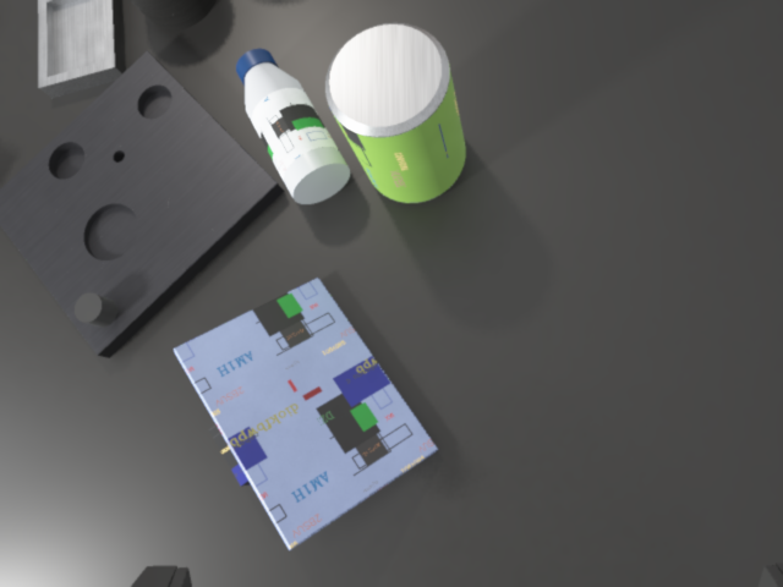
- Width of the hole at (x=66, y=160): 3.3 centimetres
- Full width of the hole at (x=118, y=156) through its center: 1.0 centimetres
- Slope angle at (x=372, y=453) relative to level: 26°
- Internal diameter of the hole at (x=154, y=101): 3.0 centimetres
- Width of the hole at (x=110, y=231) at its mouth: 4.6 centimetres
